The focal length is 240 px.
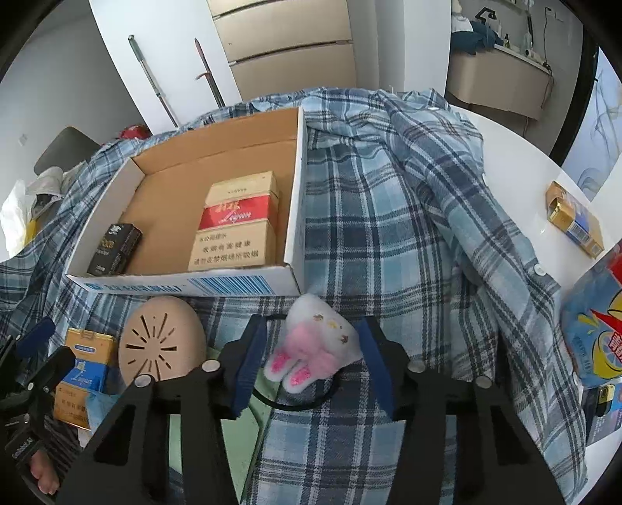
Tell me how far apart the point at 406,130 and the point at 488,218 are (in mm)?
98

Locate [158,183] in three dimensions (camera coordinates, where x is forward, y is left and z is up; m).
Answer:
(0.244, 0.191, 0.094)

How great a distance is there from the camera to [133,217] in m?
0.22

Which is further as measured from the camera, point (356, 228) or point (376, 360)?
point (356, 228)

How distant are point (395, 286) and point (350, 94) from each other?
0.23m

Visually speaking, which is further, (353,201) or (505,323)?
(353,201)

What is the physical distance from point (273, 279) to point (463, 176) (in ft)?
0.47

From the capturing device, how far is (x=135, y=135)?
1.96 meters

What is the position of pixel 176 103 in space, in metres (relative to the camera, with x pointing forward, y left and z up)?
(1.210, 0.938, 1.087)

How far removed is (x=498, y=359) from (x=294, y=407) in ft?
0.37

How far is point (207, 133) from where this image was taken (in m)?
0.23

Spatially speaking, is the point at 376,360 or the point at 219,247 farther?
the point at 219,247

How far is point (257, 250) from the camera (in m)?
0.14

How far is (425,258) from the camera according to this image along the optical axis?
0.470ft

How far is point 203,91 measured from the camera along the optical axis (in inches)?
46.01

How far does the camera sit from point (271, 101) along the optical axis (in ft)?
0.90

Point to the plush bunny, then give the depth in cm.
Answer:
(315, 346), 9.4 cm

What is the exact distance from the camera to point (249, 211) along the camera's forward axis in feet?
0.52

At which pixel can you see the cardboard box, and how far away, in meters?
(233, 284), 0.133 meters
